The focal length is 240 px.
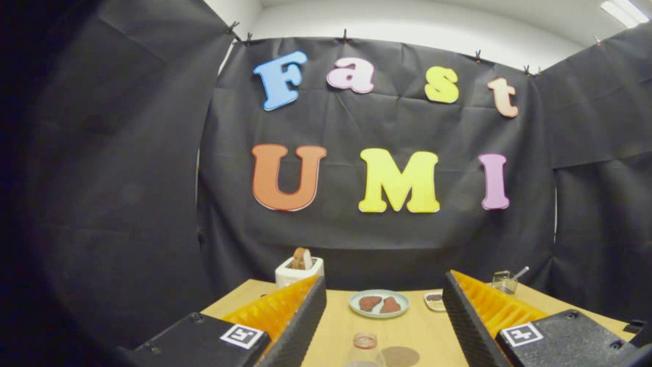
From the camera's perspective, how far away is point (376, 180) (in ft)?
3.16

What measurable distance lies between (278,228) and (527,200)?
117.9cm

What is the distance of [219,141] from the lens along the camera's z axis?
1.01 meters

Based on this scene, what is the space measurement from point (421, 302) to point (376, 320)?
19.1 cm

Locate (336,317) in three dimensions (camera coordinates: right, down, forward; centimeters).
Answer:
(0.6, 44.5, 60.2)

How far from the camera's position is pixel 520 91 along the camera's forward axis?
3.300 feet

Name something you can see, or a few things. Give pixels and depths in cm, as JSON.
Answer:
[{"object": "coaster", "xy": [400, 357], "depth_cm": 38.2}, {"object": "plate", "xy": [379, 303], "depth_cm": 67.8}]

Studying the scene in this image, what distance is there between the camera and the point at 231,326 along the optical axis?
0.07 m

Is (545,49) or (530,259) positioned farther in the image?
(545,49)

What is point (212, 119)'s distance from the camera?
103.5 cm

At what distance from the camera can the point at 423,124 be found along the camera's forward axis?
3.337ft

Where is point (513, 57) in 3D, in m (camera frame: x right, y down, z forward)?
(1.228, -1.058, 1.081)

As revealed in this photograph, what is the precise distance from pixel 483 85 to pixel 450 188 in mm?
764

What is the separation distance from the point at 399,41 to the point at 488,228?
50.99 inches

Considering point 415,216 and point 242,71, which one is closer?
point 415,216

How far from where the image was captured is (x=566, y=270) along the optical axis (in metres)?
0.67

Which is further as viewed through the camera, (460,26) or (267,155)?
(460,26)

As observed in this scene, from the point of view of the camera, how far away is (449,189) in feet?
3.06
